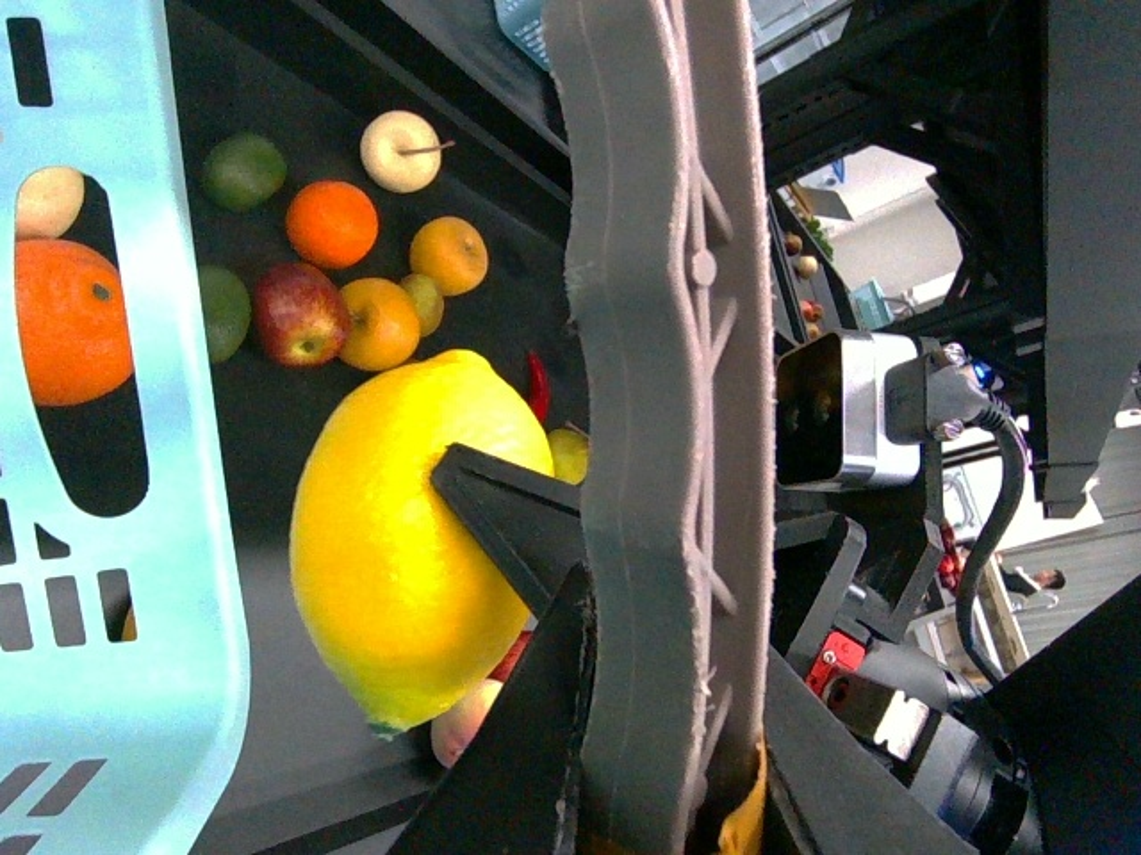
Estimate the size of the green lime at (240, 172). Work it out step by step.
Real size ≈ 6.7 cm
Endpoints: (213, 200), (271, 142)
Size in pixels = sqrt((271 - 213)^2 + (200 - 142)^2) = 82 px
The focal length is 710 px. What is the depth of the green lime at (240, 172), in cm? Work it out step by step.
Distance = focal length * real size / size in pixels = 710 * 6.7 / 82 = 58.0 cm
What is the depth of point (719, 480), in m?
0.066
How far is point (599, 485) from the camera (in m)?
0.065
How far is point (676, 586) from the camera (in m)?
0.060
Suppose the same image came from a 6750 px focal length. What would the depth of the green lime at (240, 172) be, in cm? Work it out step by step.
Distance = focal length * real size / size in pixels = 6750 * 6.7 / 82 = 551.5 cm
